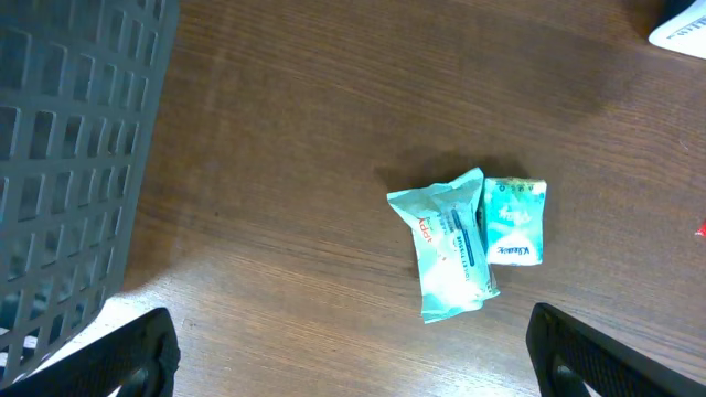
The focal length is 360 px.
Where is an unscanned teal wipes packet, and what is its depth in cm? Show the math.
Location: (437, 207)
Edge pixels: (434, 185), (471, 310)
Size in the image = √((471 - 434)² + (310 - 185)²) = 130 px
Physical size ≈ 12.1 cm
Distance = focal length × physical size / size in the image = 360 × 12.1 / 130 = 33.5 cm
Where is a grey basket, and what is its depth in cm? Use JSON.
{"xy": [86, 47], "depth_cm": 21.8}
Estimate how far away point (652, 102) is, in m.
0.32
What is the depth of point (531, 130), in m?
0.33
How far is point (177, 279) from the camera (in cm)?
35.9
